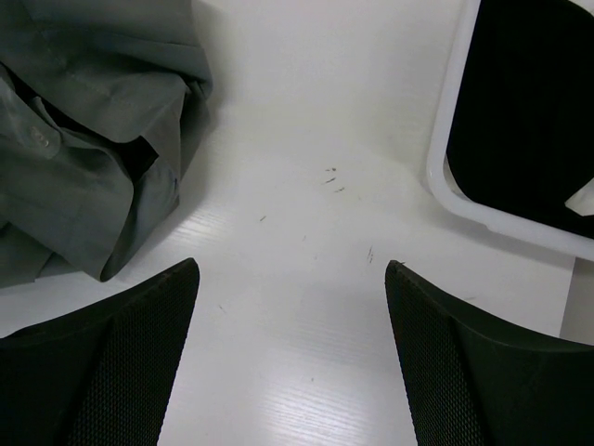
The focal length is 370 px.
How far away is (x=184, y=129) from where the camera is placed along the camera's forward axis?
34.5cm

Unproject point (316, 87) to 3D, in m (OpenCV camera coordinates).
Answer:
(0.011, -0.140, 0.385)

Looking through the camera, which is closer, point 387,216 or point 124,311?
point 124,311

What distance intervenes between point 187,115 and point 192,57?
2.12 inches

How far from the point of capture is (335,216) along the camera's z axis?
0.380 m

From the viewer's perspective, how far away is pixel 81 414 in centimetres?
7.3

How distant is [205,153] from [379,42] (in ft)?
0.734

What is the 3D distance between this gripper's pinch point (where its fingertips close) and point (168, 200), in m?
0.204

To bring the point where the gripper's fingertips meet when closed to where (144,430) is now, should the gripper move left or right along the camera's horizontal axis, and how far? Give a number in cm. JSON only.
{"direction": "left", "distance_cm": 3.9}

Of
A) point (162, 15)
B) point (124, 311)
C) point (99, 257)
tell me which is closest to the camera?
point (124, 311)

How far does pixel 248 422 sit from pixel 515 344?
35.6cm

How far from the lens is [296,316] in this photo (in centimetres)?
37.0

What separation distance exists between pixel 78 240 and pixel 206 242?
0.363 feet

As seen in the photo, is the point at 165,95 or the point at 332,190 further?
the point at 332,190

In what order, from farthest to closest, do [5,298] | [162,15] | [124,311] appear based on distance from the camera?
[5,298] > [162,15] > [124,311]

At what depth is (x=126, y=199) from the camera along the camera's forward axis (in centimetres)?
30.9

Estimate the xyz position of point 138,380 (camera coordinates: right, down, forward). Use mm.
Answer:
(-44, 43, 96)

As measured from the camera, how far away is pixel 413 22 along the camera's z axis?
0.402 metres

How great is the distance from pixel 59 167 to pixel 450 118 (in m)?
0.333

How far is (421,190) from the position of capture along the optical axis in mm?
392

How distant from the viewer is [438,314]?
0.090m

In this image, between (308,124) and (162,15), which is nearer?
(162,15)

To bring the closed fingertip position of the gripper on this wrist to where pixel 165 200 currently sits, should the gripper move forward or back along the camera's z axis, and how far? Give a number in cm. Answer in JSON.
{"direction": "forward", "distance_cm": 16.8}

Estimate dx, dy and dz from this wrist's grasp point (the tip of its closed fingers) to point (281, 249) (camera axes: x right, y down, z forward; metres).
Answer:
(-0.018, 0.010, 0.223)

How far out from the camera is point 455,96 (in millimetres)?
290

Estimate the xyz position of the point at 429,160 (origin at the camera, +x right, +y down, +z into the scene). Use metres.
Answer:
(0.099, -0.048, 0.290)
